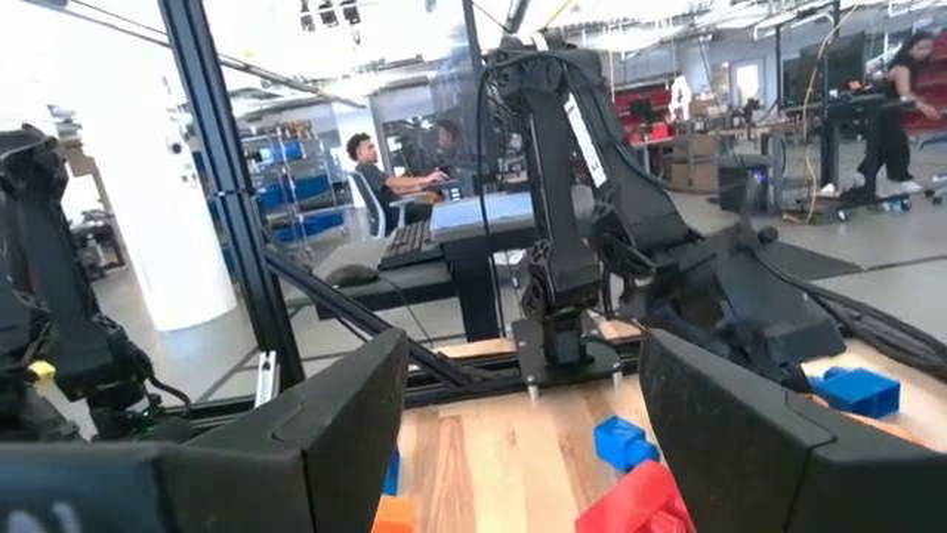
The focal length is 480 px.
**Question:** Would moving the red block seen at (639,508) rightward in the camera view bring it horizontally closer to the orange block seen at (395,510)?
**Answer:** No

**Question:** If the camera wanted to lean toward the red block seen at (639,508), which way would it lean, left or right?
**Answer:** Right

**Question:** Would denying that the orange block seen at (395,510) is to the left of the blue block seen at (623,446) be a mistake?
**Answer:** Yes

